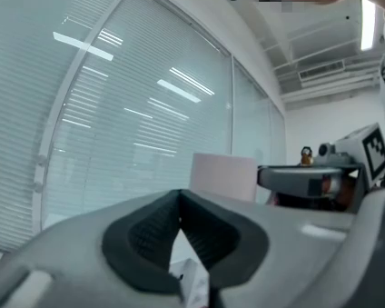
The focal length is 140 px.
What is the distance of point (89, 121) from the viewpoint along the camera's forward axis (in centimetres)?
47.8

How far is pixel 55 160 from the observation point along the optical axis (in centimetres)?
39.1

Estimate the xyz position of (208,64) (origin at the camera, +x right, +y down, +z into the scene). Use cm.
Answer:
(16.3, -77.8, 104.3)

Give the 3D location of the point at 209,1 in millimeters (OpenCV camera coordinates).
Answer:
(308, -1891, 1090)

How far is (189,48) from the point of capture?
2.898 feet

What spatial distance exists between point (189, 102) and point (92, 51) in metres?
0.664

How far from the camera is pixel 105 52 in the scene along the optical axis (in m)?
0.474

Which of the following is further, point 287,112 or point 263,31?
point 287,112

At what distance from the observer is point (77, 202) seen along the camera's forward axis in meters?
0.466

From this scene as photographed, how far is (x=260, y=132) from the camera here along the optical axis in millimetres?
1791

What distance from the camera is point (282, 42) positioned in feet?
6.335

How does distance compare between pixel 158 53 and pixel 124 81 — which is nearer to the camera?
pixel 124 81

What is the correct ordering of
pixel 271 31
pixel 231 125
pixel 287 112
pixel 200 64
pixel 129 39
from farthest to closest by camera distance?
pixel 287 112 > pixel 271 31 > pixel 231 125 > pixel 200 64 > pixel 129 39

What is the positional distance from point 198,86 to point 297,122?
128.61 inches

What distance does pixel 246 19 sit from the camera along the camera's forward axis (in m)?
1.769

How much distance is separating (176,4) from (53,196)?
5.191ft

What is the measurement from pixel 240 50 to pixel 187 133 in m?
1.589
